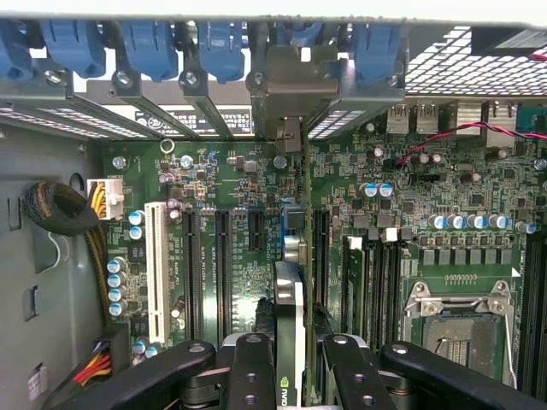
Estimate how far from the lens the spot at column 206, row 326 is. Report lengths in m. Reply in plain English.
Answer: Seen from the camera, the spot at column 206, row 326 lies at a depth of 0.219 m.
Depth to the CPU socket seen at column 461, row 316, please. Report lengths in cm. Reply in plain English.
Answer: The CPU socket seen at column 461, row 316 lies at roughly 22.3 cm from the camera.
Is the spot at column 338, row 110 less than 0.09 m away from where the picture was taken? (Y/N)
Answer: N
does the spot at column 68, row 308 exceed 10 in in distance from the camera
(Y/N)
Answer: N
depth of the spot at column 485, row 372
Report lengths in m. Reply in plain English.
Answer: Seen from the camera, the spot at column 485, row 372 lies at a depth of 0.228 m.
